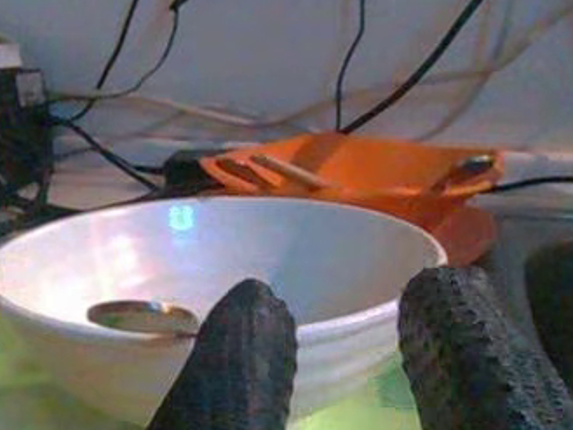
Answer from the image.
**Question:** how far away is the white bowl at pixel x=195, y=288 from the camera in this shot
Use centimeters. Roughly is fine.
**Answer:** Close to 31cm.

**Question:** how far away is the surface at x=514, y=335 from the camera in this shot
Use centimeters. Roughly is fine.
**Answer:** Close to 8cm.

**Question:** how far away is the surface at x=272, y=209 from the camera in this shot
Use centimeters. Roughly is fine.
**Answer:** Close to 33cm.

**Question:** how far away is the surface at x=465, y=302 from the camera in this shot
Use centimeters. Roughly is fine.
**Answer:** Close to 9cm.

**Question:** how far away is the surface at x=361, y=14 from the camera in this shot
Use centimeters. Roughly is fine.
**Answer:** Close to 62cm.

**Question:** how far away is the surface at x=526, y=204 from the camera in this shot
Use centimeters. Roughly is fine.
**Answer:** Close to 60cm.

